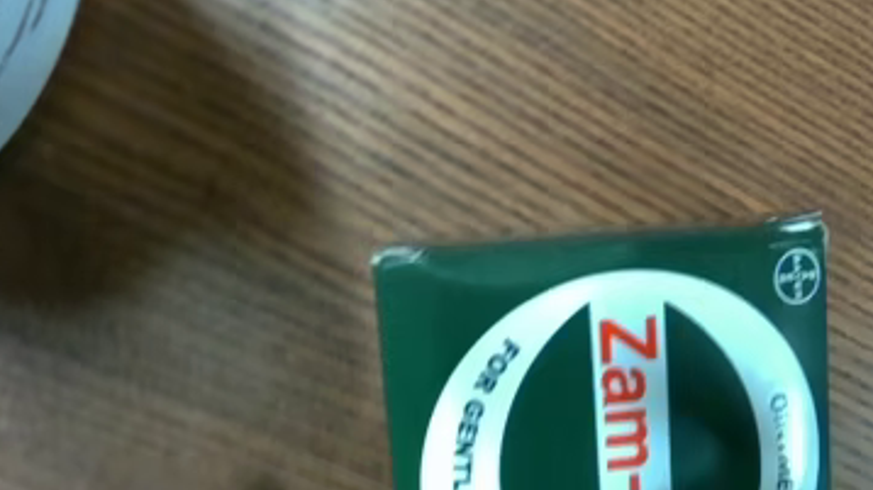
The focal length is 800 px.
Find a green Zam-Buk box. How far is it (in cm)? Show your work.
Location: (605, 359)
Edges: (396, 476), (829, 443)
Size in the image = √((829 − 396)² + (476 − 443)²) = 434 px
True size ≈ 6.0 cm
Depth = focal length × true size / size in the image = 800 × 6.0 / 434 = 11.1 cm
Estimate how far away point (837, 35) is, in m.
0.137
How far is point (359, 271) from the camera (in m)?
0.126
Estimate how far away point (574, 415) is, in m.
0.104
